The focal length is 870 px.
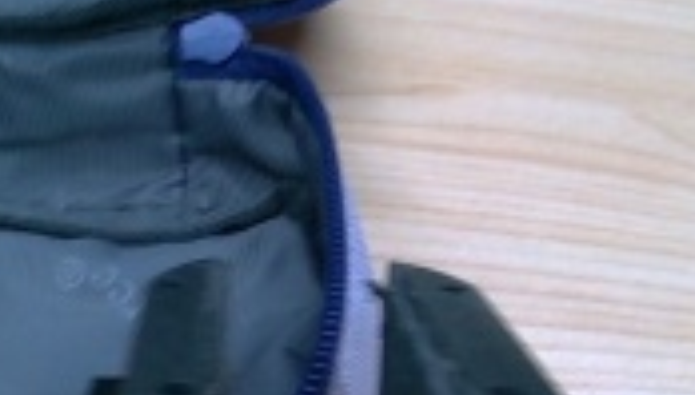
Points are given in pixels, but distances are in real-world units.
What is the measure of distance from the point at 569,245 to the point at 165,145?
8.9cm

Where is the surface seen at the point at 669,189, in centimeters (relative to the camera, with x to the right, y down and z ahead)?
(7.1, -0.1, 20.6)

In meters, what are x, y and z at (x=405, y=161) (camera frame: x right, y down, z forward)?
(0.013, -0.008, 0.210)

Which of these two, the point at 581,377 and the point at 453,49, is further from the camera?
the point at 453,49

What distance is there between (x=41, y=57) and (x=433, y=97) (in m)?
0.10

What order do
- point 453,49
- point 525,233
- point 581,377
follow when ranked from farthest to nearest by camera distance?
point 453,49
point 525,233
point 581,377

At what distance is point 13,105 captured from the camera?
18.9 cm

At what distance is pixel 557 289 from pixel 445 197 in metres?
0.03

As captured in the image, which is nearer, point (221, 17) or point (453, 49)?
point (221, 17)

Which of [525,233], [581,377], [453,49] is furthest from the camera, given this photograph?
[453,49]

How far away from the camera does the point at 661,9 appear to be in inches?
10.10

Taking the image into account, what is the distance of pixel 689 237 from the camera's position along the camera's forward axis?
0.20 m

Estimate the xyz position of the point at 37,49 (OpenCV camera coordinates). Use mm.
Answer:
(-69, -33, 191)

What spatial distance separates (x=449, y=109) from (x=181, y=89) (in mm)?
69

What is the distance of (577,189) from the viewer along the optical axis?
0.20 meters

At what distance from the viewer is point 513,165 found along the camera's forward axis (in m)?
0.21

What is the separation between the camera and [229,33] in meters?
0.19

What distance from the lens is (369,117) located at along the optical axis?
221 mm

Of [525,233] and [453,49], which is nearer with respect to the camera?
[525,233]

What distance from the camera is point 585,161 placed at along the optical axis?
0.21 m

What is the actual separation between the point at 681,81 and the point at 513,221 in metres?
0.07

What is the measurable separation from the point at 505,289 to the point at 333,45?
91mm

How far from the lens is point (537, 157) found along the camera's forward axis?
0.21 m
